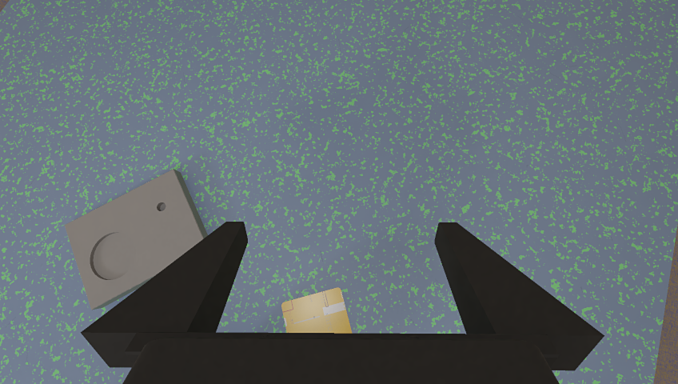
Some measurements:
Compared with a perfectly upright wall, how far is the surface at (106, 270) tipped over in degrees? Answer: 90 degrees
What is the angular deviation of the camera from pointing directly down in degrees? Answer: 13 degrees
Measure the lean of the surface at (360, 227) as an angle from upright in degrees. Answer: 90 degrees
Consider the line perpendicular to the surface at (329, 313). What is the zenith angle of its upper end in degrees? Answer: 0 degrees
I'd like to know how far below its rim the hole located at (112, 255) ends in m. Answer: 0.003 metres
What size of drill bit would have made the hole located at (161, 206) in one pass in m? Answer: 0.008 metres
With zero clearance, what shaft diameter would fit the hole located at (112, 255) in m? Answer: 0.042 metres
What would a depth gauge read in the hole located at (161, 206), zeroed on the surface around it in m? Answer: 0.005 metres
